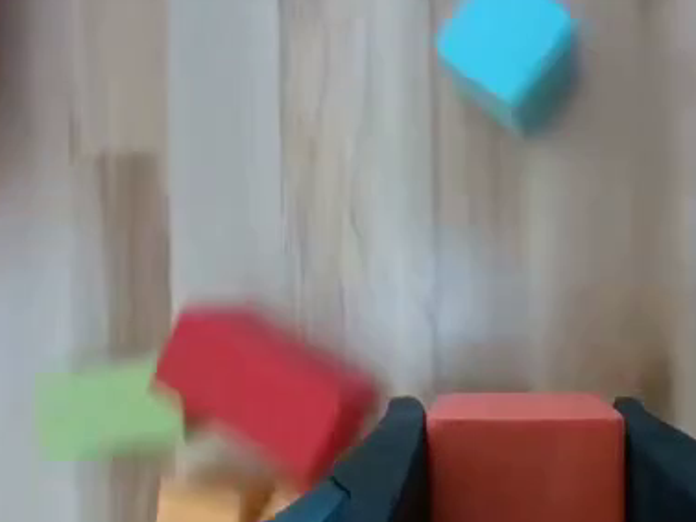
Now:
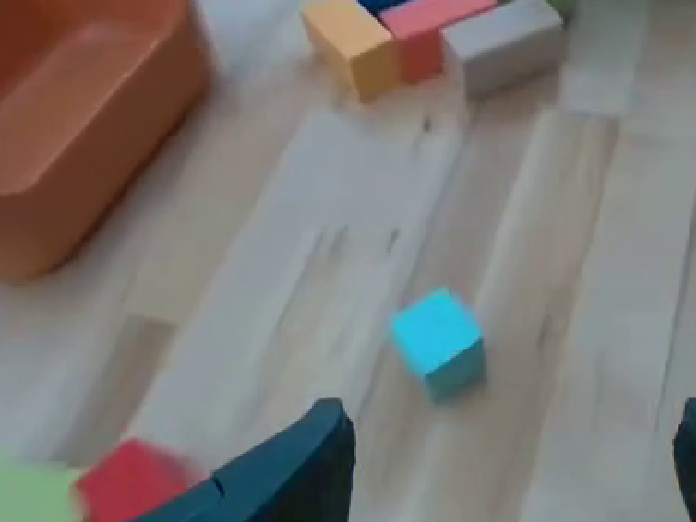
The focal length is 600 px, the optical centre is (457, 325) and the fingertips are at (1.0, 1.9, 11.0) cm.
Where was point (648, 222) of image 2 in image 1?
out of view
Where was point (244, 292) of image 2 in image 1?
[217, 77]
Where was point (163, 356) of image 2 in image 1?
[163, 190]
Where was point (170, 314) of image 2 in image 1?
[143, 139]
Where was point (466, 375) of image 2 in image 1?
[556, 83]
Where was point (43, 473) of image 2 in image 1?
[110, 376]
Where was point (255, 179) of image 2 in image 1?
out of view
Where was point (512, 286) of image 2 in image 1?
out of view
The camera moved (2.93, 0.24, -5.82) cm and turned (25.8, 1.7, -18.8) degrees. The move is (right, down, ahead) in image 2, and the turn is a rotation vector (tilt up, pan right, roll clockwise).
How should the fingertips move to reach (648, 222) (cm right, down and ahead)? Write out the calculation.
In image 1: out of view, so can't triangulate
Depth by eye ≈ 29.3 cm
Right of the camera = (x − centre x) × depth / focal length = (648 − 457) × 29.3 / 600 = 9.3 cm
Down from the camera = (y − centre y) × depth / focal length = (222 − 325) × 29.3 / 600 = -5.0 cm
From the fingertips = (right, down, depth) − fingertips = (9.3, -5.0, 29.3) − (1.0, 1.9, 11.0) = (8.3, -6.9, 18.3) cm
Between the fingers? no
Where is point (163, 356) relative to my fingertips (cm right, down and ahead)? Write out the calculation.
In image 1: (163, 190)
Lens distortion: small, but there's too little parallax to triangulate reliably
Depth by eye ≈ 28.1 cm
Right of the camera = (x − centre x) × depth / focal length = (163 − 457) × 28.1 / 600 = -13.8 cm
Down from the camera = (y − centre y) × depth / focal length = (356 − 325) × 28.1 / 600 = 1.5 cm
From the fingertips = (right, down, depth) − fingertips = (-13.8, 1.5, 28.1) − (1.0, 1.9, 11.0) = (-14.8, -0.4, 17.1) cm
Between the fingers? no
